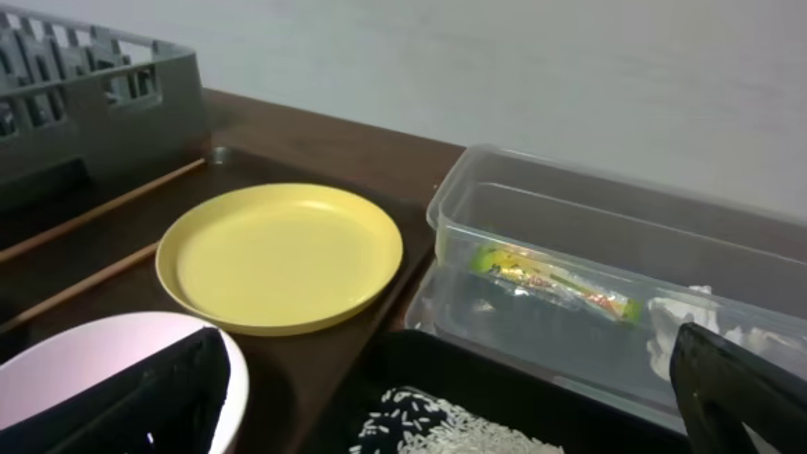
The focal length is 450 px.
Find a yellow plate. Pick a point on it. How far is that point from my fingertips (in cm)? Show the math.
Where the fingertips would meet: at (439, 367), depth ≈ 9.5 cm
Yellow plate: at (279, 257), depth ≈ 37.1 cm
Ahead = object depth - fingertip depth = 37.1 - 9.5 = 27.6 cm
Right of the fingertips ≈ -13.2 cm
Down from the fingertips ≈ 1.1 cm
Distance = sqrt(ahead^2 + right^2 + down^2) = sqrt(27.6^2 + (-13.2)^2 + 1.1^2) = 30.6 cm
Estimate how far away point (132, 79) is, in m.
0.451
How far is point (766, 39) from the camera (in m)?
0.481
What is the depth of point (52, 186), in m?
0.400
